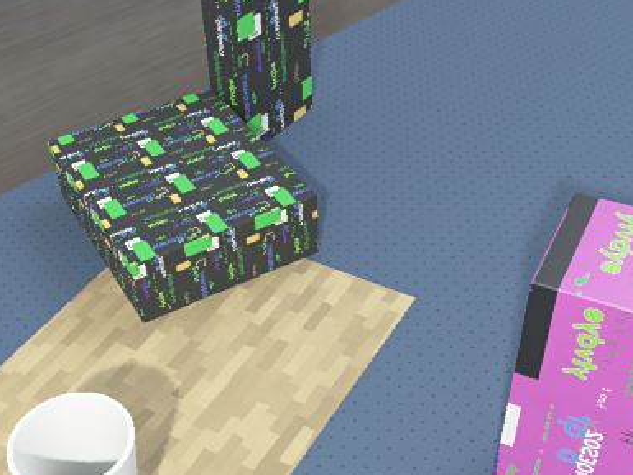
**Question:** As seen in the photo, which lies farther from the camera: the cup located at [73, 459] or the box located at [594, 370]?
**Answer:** The cup

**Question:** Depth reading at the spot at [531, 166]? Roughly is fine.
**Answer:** 811mm

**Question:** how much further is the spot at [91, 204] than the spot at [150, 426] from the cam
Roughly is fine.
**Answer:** 92mm

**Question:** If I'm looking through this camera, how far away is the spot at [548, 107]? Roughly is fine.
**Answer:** 882mm

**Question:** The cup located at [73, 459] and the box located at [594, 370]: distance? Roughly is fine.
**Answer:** 301mm

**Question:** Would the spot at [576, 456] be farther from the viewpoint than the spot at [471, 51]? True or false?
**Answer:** False

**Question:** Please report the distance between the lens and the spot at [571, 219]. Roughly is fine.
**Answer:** 445mm

